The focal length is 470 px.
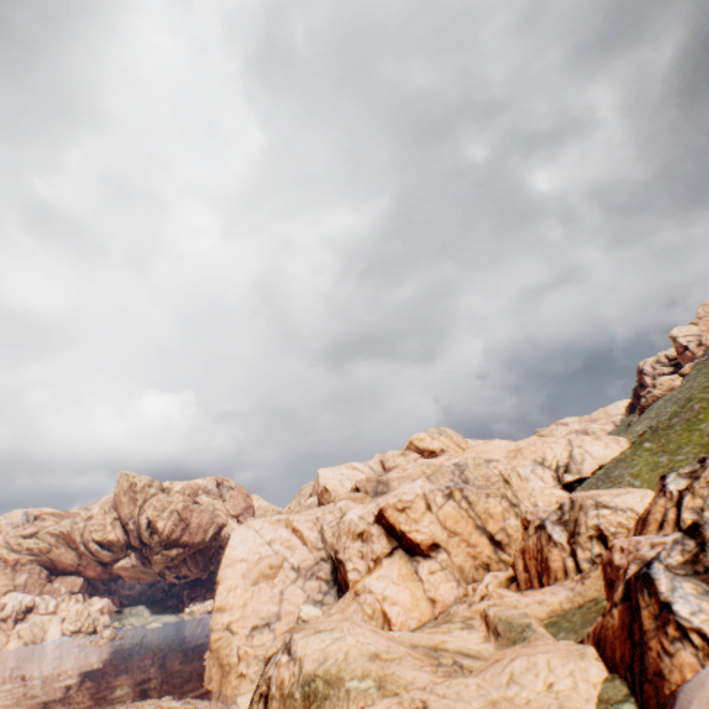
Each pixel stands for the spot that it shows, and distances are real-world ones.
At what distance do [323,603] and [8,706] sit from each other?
4406cm

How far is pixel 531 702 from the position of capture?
17.4 m

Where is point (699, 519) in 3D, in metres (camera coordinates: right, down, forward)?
(12.47, 6.12, 18.16)

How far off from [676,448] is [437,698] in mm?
61672

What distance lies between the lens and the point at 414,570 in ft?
201

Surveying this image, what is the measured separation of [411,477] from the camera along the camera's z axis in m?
78.1

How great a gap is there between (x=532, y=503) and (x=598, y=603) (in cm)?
3789

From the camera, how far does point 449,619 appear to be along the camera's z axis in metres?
35.2

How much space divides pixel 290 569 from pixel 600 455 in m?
52.7

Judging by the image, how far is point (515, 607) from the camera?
35392 millimetres

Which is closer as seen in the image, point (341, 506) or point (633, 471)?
point (633, 471)

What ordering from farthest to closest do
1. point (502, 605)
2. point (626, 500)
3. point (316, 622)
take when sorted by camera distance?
point (626, 500) → point (502, 605) → point (316, 622)

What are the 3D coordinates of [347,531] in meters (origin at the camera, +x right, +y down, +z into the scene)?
(-1.37, 25.55, 66.95)

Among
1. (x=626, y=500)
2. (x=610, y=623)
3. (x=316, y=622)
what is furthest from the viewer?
(x=626, y=500)

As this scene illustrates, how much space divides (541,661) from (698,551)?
737cm

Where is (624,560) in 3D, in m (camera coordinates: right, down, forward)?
(12.44, 9.71, 22.91)

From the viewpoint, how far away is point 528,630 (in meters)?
29.6

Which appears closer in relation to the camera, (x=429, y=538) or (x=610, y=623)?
(x=610, y=623)

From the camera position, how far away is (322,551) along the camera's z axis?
7032cm

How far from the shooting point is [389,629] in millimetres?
53188

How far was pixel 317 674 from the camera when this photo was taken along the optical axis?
24.8 m

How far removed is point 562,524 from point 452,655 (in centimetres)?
2195

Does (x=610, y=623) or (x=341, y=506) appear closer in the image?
(x=610, y=623)
